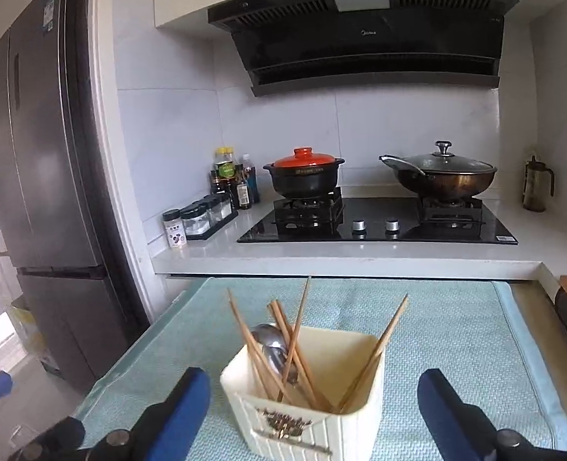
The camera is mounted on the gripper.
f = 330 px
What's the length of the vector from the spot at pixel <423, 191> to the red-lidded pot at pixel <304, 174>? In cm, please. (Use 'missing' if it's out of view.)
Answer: 34 cm
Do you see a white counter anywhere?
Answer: yes
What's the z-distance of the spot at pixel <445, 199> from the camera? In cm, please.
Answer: 82 cm
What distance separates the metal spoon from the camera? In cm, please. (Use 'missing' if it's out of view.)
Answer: 38 cm
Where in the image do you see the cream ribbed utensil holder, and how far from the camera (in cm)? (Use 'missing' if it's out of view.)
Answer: <311, 418>, 26 cm
